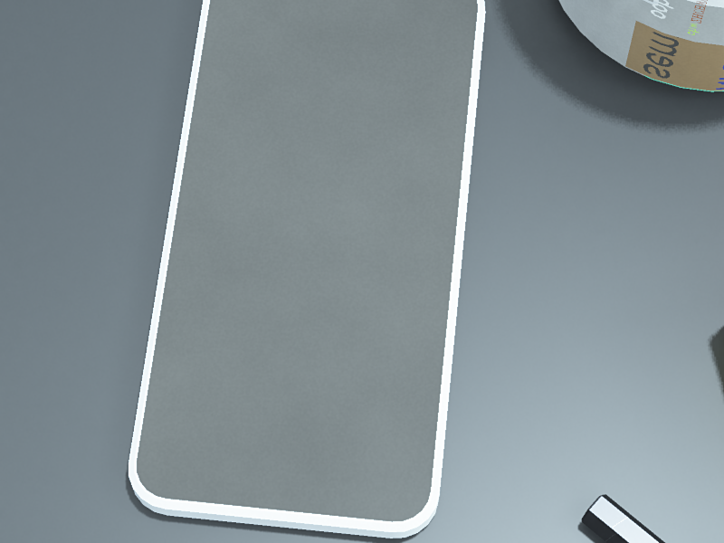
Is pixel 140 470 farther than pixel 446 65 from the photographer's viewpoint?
No

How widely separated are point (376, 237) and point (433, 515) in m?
0.071

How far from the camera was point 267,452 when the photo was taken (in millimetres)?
478

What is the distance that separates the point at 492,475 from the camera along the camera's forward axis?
0.484 meters

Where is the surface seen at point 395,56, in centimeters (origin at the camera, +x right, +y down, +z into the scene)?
(0.9, -5.5, 52.1)

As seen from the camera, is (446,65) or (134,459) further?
(446,65)

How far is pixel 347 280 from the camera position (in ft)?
1.627

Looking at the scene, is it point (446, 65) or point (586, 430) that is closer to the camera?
point (586, 430)

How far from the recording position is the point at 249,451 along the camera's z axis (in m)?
0.478

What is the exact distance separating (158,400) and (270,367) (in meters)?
0.028

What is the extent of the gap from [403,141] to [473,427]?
75mm

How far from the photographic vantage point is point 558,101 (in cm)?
52.5

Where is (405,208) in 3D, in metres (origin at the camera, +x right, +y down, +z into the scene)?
(0.011, -0.016, 0.504)

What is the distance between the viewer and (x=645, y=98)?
0.525 m

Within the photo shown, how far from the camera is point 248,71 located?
1.704ft

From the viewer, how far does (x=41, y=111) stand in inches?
20.64

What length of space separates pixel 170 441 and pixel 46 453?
3.1cm

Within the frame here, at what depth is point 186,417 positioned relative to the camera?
18.96 inches

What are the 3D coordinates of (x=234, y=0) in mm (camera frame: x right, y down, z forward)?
(-33, -70, 528)

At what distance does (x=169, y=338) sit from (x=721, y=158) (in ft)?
0.485
